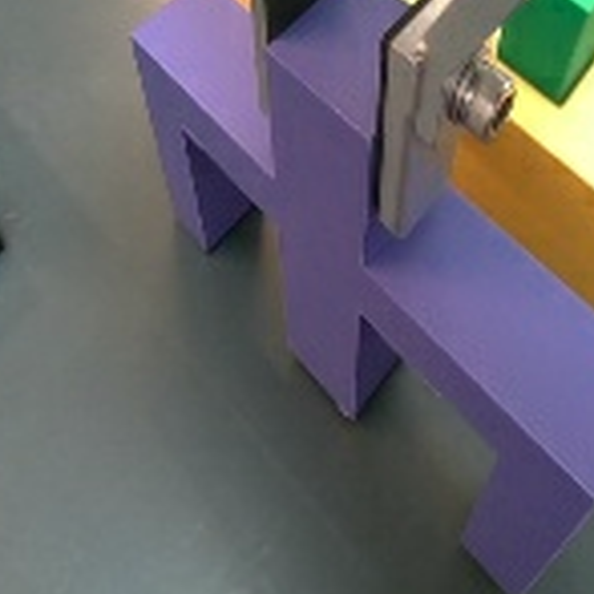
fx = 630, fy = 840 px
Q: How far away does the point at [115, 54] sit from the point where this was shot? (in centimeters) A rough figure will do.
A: ~28 centimeters
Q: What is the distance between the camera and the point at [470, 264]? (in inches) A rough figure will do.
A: ~6 inches
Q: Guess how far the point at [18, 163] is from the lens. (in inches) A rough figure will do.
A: ~10 inches
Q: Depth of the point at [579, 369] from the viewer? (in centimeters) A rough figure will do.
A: ~14 centimeters
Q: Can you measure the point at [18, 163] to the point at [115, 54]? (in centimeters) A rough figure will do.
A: ~6 centimeters
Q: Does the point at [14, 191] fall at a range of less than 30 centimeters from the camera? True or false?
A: true
